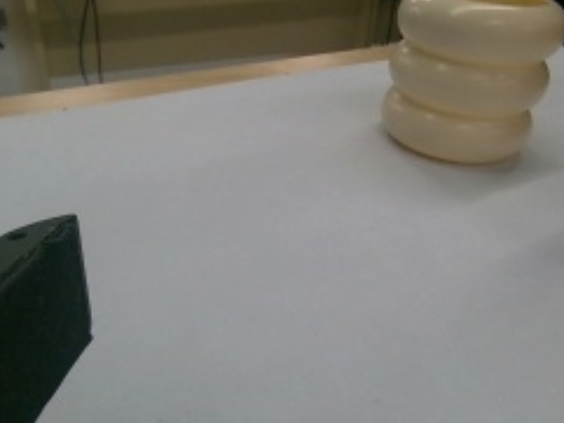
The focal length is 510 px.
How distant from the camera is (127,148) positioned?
1.081ft

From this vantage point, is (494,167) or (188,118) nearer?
(494,167)

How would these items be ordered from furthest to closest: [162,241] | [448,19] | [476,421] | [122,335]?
[448,19] > [162,241] > [122,335] > [476,421]

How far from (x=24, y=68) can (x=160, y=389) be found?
1.772 metres

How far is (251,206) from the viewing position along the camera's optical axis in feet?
0.918

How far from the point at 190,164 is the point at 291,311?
0.139 m

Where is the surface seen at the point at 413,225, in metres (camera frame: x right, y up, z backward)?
(0.071, -0.008, -0.274)

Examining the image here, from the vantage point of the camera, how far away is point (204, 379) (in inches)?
7.05

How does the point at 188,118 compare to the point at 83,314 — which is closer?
the point at 83,314

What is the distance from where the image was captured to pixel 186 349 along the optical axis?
19.1 centimetres

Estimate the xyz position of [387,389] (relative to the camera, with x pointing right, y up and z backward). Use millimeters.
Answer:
(38, -64, -181)

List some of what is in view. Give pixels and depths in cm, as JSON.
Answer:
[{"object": "holder", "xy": [471, 73], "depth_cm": 30.7}]

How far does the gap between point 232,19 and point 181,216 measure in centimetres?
147.2

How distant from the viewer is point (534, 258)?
25.6 centimetres

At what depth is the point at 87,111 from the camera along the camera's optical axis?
1.231 ft

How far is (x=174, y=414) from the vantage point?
16.6 centimetres

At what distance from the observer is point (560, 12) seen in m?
0.304

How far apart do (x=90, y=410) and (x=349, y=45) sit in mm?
1834
